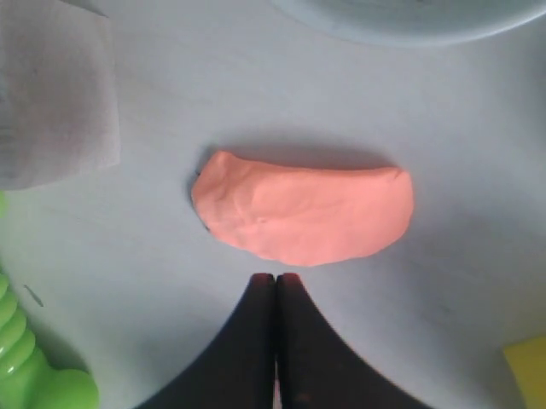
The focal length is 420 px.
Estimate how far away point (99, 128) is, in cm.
17.0
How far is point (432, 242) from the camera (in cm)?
17.3
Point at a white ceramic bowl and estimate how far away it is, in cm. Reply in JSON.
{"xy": [404, 23], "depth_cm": 11.4}
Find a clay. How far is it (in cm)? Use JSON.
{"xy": [296, 216], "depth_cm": 16.9}
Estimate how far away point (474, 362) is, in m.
0.180
